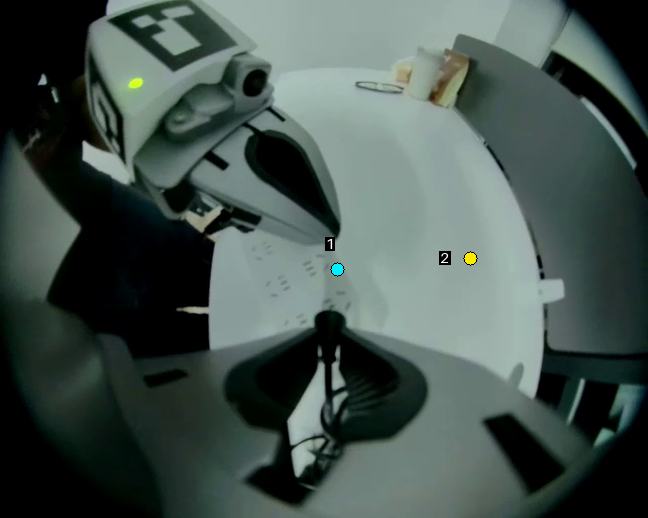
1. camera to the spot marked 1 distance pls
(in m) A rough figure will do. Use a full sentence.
The depth of the spot marked 1 is 0.18 m.
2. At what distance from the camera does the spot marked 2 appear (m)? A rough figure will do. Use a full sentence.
The spot marked 2 sits 0.17 m from the camera.
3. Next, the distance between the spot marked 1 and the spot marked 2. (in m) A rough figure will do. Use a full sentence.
The spot marked 2 lies at a distance from the spot marked 1 of about 0.19 m.
